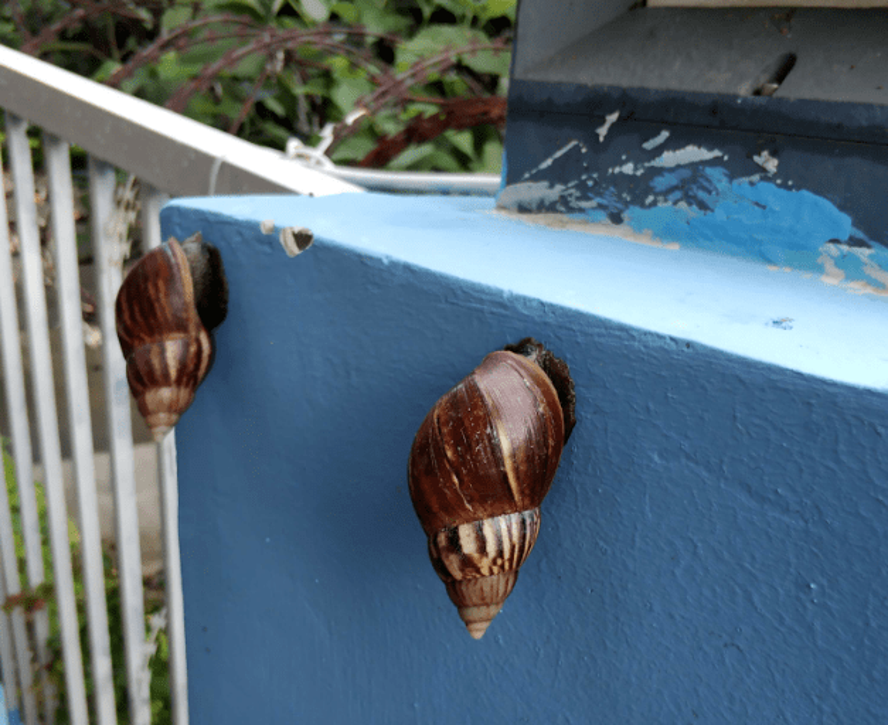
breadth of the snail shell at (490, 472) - 3.9cm
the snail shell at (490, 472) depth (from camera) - 32.4cm
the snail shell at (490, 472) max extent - 8.3cm
